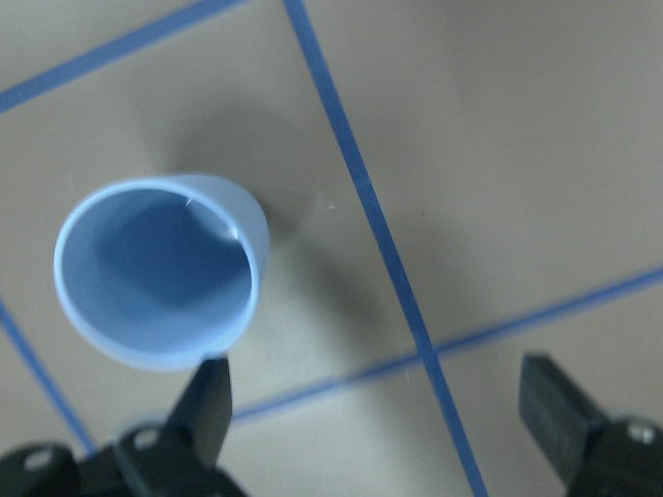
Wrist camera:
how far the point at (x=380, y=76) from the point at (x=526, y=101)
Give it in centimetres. Roughly 8.5 centimetres.
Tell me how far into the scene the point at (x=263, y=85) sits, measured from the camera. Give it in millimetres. Somewhere near 274 millimetres.
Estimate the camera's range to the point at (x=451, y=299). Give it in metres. 0.313 metres or so.
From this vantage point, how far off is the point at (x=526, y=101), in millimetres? About 277 millimetres from the camera.
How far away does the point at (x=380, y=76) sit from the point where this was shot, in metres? Depth: 0.272 metres.
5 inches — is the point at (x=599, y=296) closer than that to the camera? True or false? False
